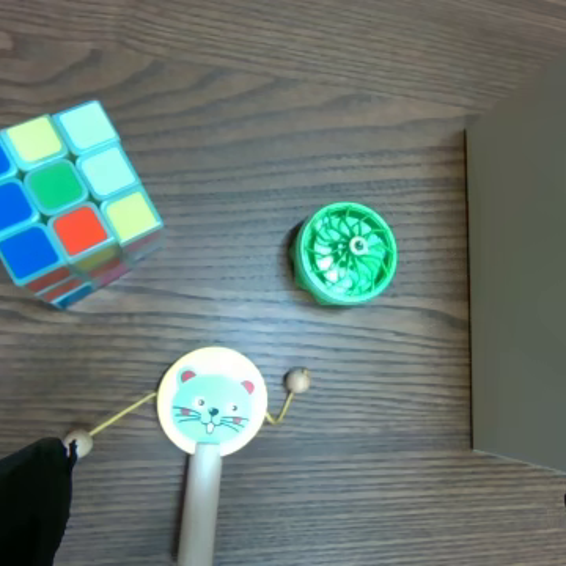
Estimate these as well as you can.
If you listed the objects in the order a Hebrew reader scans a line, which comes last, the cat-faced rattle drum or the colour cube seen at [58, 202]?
the colour cube
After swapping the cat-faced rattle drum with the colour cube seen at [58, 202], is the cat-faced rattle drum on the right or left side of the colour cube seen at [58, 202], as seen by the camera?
left
